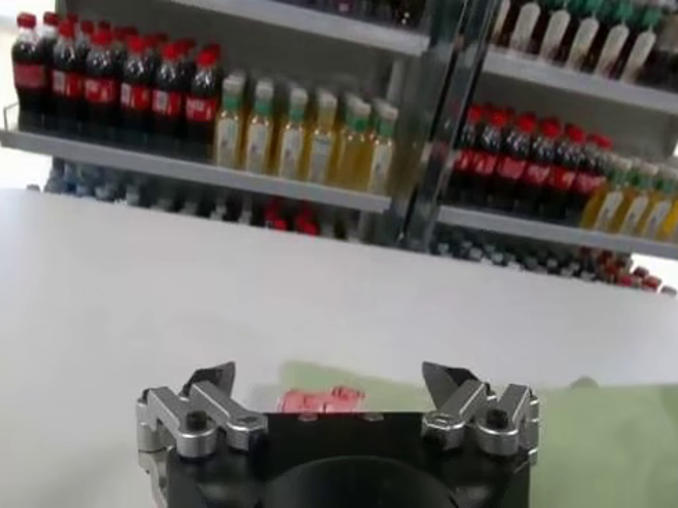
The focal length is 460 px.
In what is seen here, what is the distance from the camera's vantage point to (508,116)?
117.6 centimetres

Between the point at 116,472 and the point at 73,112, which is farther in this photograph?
the point at 73,112

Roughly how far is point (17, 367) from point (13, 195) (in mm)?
289

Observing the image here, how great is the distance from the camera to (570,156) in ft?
3.834

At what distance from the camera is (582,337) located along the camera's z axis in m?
0.494

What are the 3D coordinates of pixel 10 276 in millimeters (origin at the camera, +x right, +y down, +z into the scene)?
(-266, 18, 347)

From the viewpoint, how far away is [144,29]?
1.179m

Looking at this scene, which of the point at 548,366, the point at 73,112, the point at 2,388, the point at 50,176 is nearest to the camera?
the point at 2,388

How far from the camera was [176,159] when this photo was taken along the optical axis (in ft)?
3.315

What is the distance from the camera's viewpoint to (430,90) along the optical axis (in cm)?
98.2

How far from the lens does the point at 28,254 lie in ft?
1.251

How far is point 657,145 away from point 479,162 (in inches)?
33.75

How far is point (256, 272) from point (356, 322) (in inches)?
4.54

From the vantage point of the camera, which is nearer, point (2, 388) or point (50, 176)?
point (2, 388)

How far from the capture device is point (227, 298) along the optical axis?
0.397 metres

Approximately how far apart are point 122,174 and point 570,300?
109.5 cm

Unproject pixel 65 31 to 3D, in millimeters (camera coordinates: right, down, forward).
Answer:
(-579, -472, 918)
